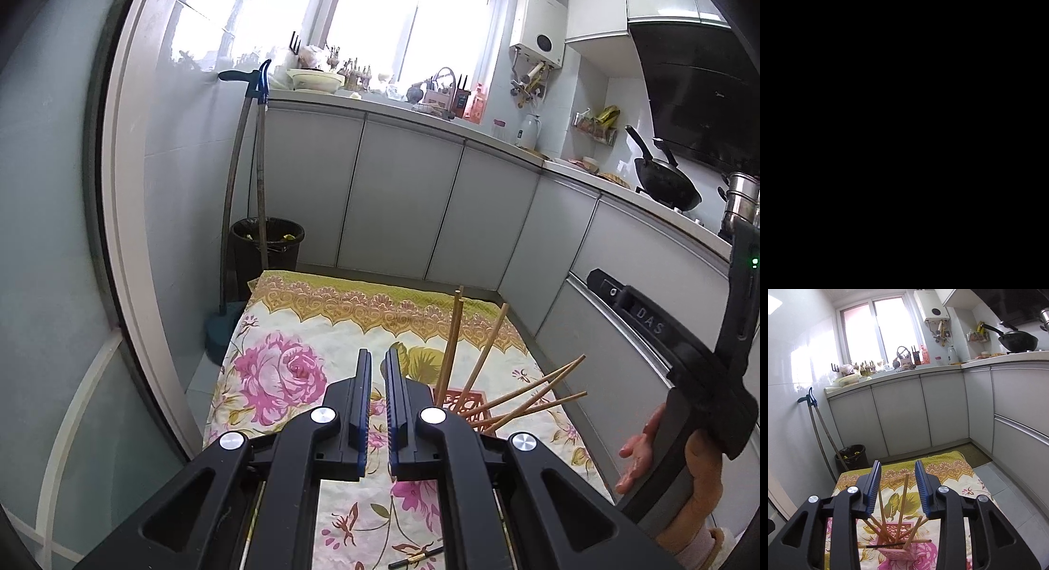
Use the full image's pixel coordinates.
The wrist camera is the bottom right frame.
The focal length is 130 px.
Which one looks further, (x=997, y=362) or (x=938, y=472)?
(x=997, y=362)

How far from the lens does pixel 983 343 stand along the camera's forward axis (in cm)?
115.8

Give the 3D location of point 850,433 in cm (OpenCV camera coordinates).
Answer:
(-51.3, 3.8, 110.5)

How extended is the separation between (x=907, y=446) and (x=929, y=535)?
94.3cm

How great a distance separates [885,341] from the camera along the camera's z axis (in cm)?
149.7

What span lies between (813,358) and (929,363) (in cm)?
129.5

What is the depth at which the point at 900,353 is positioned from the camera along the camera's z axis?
4.771 feet

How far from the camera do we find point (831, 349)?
114.6 centimetres

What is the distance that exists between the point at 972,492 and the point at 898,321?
2.035m

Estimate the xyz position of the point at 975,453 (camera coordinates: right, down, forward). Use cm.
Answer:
(61.7, 21.9, 110.5)

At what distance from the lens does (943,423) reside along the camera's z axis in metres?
1.176

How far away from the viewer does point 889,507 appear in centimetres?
39.8

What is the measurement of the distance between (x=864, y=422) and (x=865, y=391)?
0.262m

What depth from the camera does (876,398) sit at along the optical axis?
1.041 metres

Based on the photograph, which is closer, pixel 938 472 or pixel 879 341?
pixel 938 472

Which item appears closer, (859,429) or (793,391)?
(793,391)

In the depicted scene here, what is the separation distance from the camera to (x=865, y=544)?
0.258m

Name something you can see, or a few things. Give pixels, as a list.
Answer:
- pink basket (898, 551)
